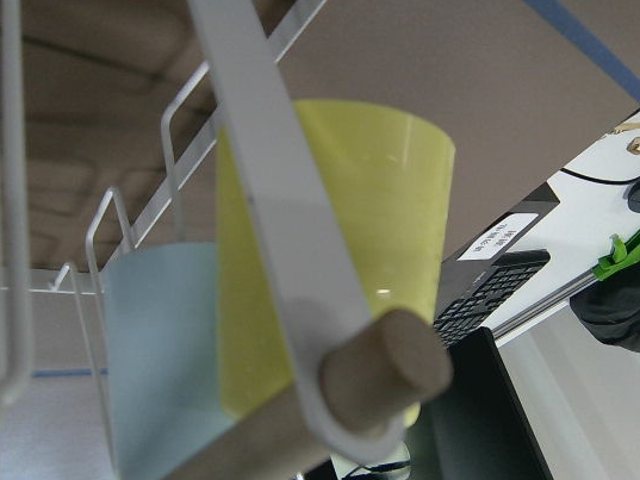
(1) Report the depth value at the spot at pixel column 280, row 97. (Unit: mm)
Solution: Approx. 120 millimeters.
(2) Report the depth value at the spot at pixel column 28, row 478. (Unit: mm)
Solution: Approx. 607 millimeters.
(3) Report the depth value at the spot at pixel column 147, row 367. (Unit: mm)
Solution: Approx. 173 millimeters.
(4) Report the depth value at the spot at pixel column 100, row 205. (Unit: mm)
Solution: Approx. 271 millimeters.
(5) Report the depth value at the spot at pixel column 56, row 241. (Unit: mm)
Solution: Approx. 297 millimeters.
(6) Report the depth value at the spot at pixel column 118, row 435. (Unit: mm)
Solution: Approx. 179 millimeters.
